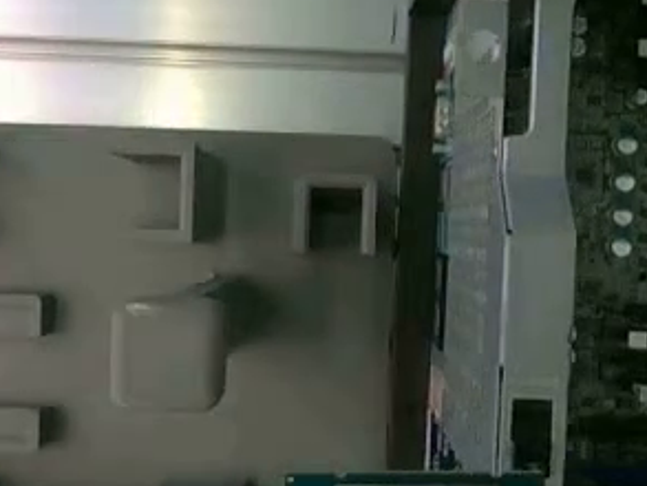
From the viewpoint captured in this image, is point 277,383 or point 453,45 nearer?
point 453,45

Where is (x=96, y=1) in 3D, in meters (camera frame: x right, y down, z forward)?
(-0.095, -0.102, 0.373)

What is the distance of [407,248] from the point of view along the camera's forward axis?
0.361 m

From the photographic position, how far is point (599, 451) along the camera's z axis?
0.359 m

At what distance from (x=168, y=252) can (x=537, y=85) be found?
19.6 centimetres

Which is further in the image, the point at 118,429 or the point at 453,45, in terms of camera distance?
the point at 118,429

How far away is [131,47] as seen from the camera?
37.3cm

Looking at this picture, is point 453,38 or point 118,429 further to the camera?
point 118,429

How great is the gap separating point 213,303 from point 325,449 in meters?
0.155

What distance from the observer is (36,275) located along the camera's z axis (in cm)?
37.1

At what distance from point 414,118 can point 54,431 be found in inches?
7.88

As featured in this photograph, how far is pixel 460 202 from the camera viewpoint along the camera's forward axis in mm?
292

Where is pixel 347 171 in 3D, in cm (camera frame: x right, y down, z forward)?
(1.1, -3.0, 36.9)

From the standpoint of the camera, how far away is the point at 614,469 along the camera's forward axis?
0.358 metres

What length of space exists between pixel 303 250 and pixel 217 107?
0.071 m

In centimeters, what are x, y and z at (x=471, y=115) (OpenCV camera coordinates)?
(4.6, -3.9, 27.1)

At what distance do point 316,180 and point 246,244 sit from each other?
5.4 centimetres

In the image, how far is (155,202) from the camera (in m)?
0.369

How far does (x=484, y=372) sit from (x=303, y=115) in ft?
0.578

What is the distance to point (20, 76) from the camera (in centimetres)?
37.5

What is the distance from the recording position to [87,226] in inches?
14.58
